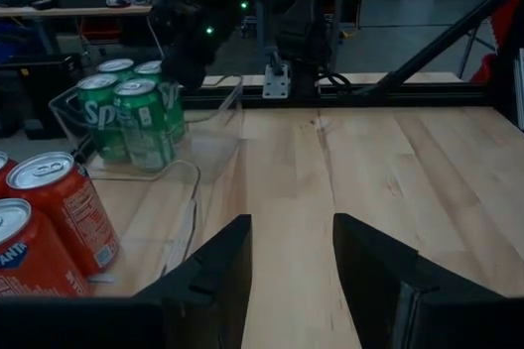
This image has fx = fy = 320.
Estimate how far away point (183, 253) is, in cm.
35.8
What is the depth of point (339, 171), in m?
0.468
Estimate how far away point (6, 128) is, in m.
2.294
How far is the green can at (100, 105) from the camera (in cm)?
46.3
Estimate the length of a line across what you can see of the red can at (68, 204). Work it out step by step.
Real size ≈ 12.7 cm
Edges: (27, 160), (114, 254)
Apparent size = √((114 - 27)² + (254 - 160)²) = 128 px
